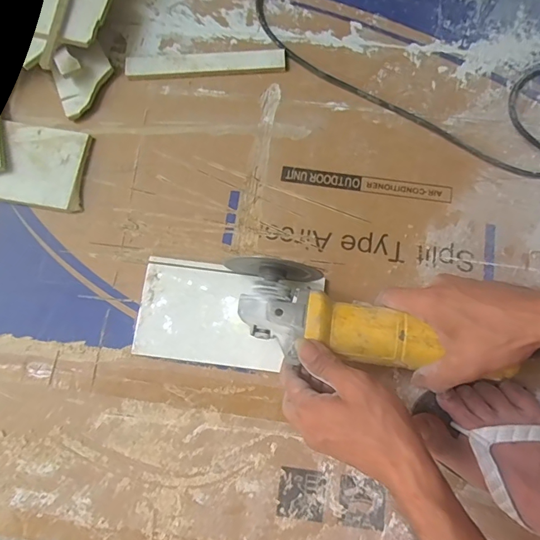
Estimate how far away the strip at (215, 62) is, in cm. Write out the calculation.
Edge pixels: (124, 68), (286, 59)
Actual span ≈ 20.7 cm
Span in the image = sqrt((286 - 124)^2 + (68 - 59)^2) = 162 px
Focal length ≈ 420 px
Depth = focal length * actual span / span in the image = 420 * 20.7 / 162 = 53.7 cm
